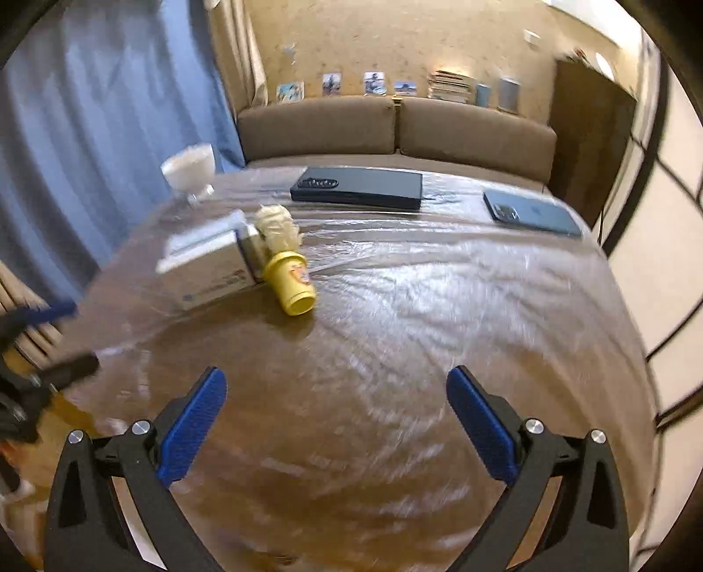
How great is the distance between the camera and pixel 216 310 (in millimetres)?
208

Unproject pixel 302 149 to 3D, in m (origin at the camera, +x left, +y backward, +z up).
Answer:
(0.214, -1.388, 0.850)

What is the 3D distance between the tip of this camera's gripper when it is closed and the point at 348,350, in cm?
4.7

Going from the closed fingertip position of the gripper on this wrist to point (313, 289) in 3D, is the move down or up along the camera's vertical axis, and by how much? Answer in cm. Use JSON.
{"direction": "up", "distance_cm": 4.3}

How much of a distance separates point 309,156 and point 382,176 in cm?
130.2

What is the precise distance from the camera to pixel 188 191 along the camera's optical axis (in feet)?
1.077

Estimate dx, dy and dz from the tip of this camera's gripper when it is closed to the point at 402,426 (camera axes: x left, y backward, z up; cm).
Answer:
(-3.5, -1.2, -3.7)

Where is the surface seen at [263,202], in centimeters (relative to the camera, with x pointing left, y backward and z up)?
(9.5, -31.7, 11.9)

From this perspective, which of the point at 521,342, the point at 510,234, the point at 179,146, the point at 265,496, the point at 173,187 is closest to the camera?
the point at 265,496

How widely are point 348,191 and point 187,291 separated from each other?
0.617ft

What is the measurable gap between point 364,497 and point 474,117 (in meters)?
1.548

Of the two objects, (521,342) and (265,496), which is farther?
(521,342)

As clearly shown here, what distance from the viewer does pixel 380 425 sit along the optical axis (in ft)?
0.470

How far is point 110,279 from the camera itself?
0.260m

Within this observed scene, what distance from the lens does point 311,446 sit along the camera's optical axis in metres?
0.139

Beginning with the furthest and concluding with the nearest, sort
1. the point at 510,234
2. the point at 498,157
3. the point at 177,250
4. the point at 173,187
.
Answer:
the point at 498,157 → the point at 173,187 → the point at 510,234 → the point at 177,250

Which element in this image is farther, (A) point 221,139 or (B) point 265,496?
(A) point 221,139

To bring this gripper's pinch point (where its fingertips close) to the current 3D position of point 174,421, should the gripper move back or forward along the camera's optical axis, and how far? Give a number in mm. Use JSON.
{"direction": "back", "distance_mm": 60}

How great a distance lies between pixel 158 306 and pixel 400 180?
28.7cm

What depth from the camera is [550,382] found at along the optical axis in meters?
0.141

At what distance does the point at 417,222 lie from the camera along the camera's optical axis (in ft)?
0.837

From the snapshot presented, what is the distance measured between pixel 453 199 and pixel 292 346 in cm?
24.0

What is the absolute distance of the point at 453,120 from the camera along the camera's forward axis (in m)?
1.096

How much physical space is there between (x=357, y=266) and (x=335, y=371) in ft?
0.304

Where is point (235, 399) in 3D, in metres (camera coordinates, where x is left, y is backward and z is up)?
(0.068, -0.160, -0.065)

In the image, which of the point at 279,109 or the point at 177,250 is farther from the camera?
the point at 279,109

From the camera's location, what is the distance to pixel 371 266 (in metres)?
0.222
